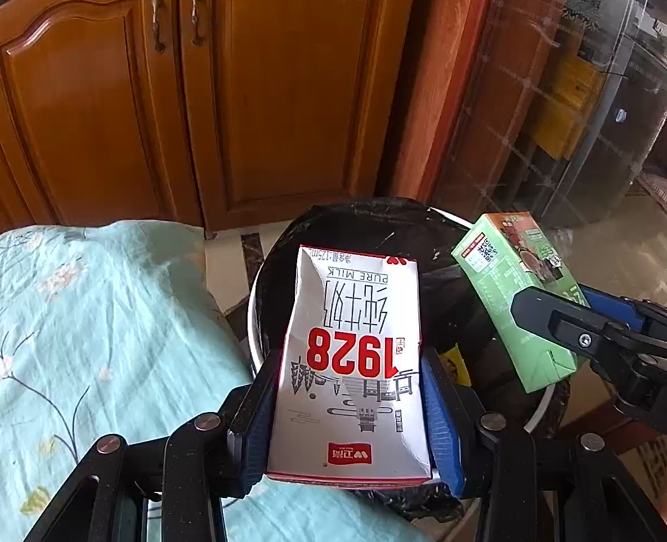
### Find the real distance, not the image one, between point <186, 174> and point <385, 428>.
About 746 mm.

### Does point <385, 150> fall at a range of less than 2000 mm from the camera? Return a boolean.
True

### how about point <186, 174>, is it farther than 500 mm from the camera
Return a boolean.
True

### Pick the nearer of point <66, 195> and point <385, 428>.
Point <385, 428>.

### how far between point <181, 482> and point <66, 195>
About 834 mm.

